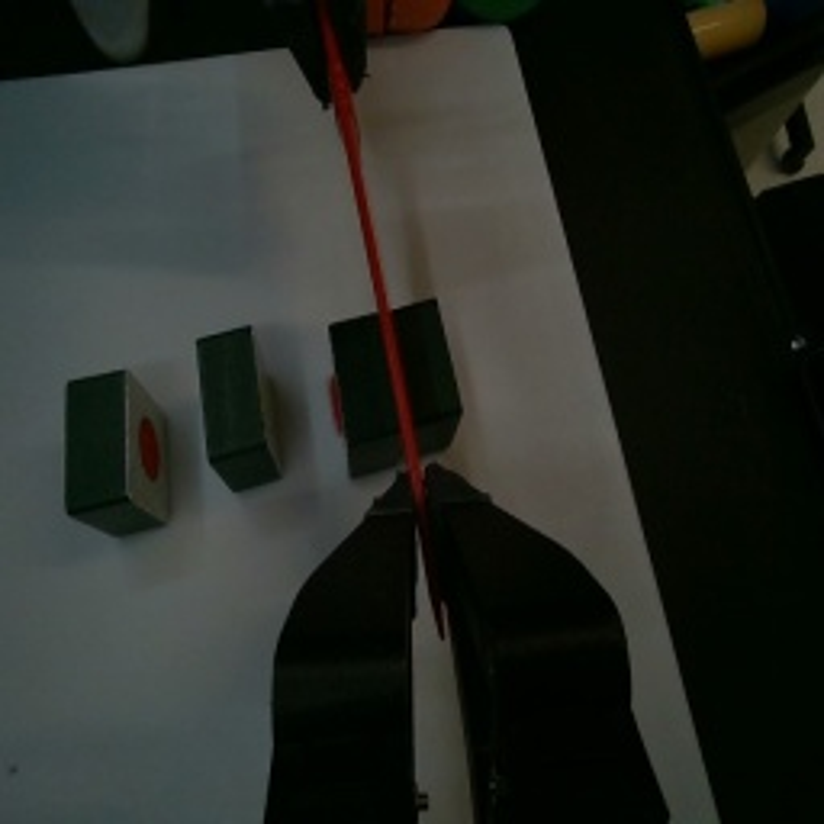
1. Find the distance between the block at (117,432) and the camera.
6.4 in
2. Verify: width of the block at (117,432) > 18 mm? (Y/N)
Y
